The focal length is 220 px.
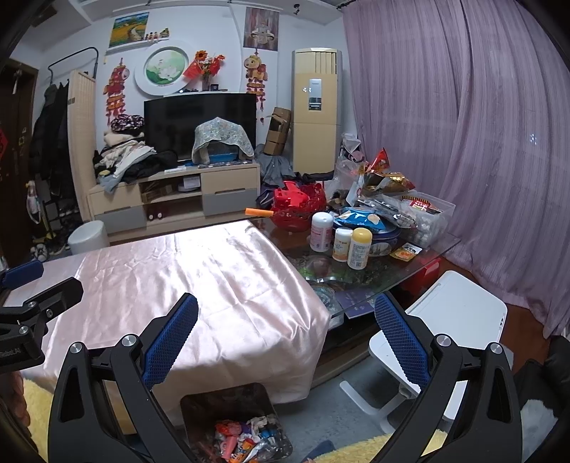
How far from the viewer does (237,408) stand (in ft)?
1.540

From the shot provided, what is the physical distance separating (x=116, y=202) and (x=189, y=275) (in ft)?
4.529

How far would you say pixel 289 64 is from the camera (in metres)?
1.906

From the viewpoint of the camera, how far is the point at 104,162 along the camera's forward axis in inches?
51.88

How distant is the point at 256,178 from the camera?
178.5 cm

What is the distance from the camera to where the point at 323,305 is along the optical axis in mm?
418

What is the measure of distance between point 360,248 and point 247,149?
148.9 cm

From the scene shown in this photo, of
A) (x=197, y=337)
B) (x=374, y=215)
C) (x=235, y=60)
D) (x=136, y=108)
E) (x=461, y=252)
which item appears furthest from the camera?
(x=235, y=60)

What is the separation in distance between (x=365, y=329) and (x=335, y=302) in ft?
0.795

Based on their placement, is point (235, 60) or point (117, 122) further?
point (235, 60)

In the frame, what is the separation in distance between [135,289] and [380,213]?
68.0 centimetres

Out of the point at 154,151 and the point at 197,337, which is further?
the point at 154,151

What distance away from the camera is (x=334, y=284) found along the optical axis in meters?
0.504

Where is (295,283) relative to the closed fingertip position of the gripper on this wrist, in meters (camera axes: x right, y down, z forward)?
(0.024, 0.069, 0.336)

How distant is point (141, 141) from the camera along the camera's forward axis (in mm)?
1497

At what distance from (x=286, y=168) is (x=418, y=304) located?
1.596 m

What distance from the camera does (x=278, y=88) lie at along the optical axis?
2.000 metres

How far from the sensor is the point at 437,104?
1129mm

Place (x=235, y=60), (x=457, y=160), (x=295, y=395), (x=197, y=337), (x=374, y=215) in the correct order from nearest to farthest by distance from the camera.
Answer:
(x=197, y=337)
(x=295, y=395)
(x=374, y=215)
(x=457, y=160)
(x=235, y=60)

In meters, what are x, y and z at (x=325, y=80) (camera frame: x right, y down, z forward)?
(0.386, -1.450, 1.667)

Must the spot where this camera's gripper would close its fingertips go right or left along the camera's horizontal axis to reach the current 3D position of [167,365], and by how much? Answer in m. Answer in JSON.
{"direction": "left", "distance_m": 0.052}

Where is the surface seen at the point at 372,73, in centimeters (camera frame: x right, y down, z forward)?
(83.7, -153.1, 155.2)

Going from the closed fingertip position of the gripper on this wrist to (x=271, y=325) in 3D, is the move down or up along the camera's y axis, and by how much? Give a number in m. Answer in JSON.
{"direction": "down", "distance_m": 0.130}

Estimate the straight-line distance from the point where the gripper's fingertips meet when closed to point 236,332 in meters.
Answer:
0.280

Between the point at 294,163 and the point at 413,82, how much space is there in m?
1.387

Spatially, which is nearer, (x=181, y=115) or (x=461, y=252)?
(x=461, y=252)

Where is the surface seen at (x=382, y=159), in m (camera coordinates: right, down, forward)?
(0.436, -0.331, 0.863)
